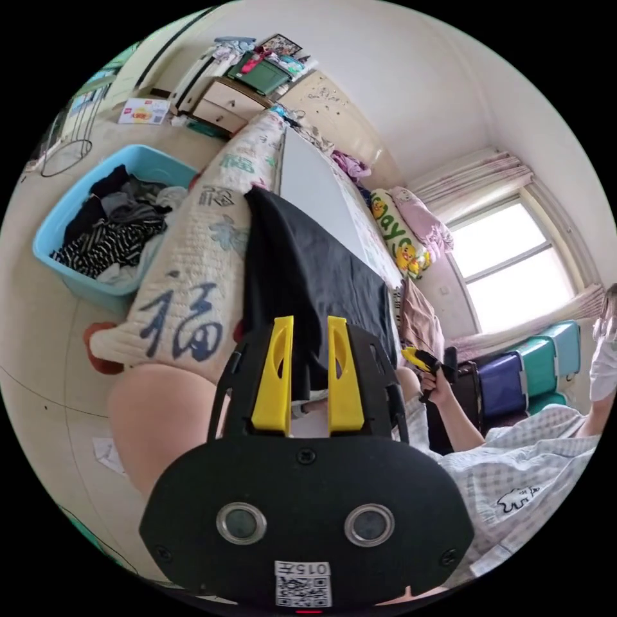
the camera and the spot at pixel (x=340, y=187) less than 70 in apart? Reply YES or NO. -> YES
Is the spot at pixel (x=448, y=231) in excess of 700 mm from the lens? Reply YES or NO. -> YES
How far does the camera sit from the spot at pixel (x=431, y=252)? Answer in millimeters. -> 1451 mm
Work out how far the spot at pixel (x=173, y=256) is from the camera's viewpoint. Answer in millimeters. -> 193 mm
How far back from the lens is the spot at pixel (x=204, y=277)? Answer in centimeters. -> 20.3 cm
